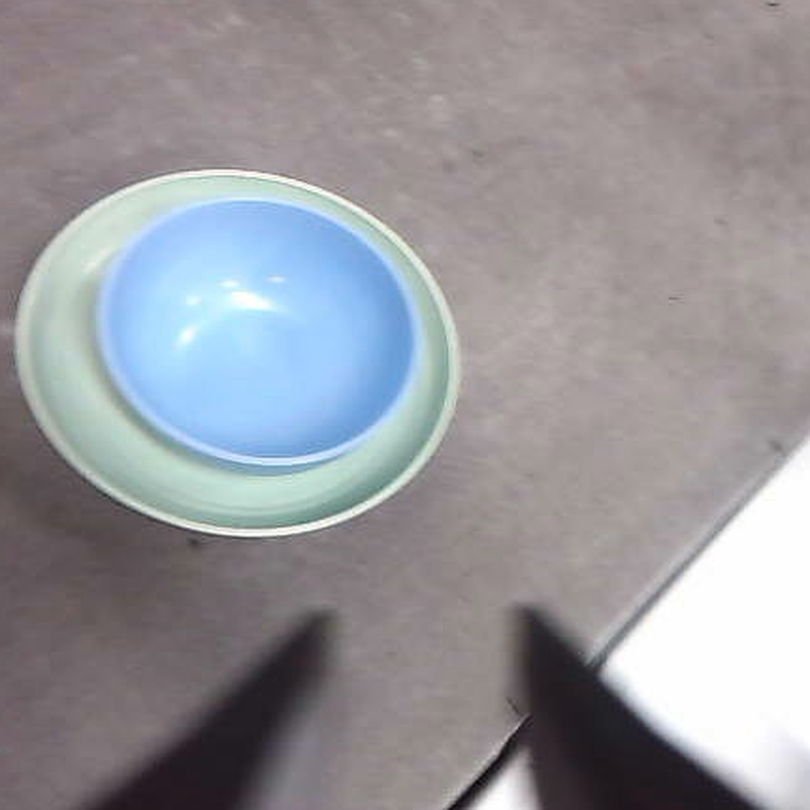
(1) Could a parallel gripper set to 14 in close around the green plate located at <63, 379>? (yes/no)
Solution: yes
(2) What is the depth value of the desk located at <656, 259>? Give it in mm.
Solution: 522 mm from the camera.
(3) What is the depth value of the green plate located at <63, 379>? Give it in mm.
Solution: That's 381 mm.
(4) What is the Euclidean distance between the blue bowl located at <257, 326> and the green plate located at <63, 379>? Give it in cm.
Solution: Roughly 9 cm.
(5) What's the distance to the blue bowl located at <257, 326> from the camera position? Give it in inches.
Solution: The depth is 17 in.
